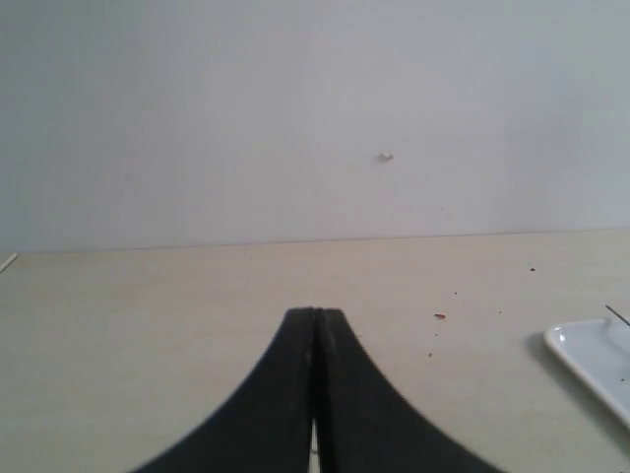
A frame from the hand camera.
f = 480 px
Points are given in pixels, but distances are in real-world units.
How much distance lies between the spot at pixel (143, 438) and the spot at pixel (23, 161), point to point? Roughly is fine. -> Around 42 centimetres.
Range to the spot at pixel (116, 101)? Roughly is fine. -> Around 60 centimetres.
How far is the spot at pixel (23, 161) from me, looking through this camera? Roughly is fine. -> Around 62 centimetres.
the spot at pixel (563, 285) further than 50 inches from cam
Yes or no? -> No.
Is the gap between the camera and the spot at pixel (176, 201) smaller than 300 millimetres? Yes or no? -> No.
